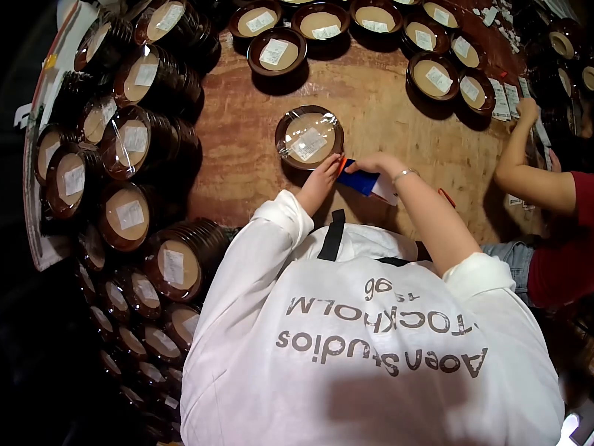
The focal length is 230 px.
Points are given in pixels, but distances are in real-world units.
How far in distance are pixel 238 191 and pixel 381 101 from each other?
1.436 feet

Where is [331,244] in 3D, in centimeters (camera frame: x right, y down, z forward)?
(6.5, 4.0, 42.4)

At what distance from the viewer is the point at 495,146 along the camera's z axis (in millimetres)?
474

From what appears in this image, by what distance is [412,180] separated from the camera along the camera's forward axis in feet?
0.984

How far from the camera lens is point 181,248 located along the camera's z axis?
1.377 feet

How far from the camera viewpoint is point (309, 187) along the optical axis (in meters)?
0.434

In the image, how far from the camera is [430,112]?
0.484 metres

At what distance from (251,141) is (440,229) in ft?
1.556

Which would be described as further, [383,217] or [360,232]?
[383,217]

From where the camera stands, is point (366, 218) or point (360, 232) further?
point (366, 218)

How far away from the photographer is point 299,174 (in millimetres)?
549

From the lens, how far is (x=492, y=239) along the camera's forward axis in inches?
20.97

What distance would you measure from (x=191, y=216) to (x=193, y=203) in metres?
0.041

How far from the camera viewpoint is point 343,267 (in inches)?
11.99

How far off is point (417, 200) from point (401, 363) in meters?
0.215

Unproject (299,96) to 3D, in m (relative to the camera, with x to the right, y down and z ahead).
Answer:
(-0.001, -0.319, 0.516)

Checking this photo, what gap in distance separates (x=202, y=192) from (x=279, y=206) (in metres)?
0.312

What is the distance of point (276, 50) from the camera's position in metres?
0.450

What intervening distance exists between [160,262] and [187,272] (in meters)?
0.067

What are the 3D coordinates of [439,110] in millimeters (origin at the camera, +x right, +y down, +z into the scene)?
(374, -308, 471)
